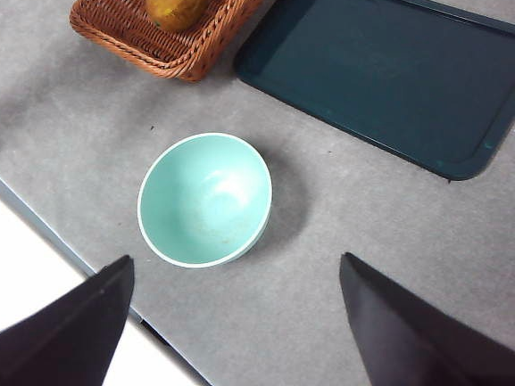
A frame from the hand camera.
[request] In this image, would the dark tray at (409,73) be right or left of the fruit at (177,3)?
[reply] Right
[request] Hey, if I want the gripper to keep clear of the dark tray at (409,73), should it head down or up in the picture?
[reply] Down
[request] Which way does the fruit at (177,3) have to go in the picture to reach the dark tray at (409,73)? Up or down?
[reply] Down
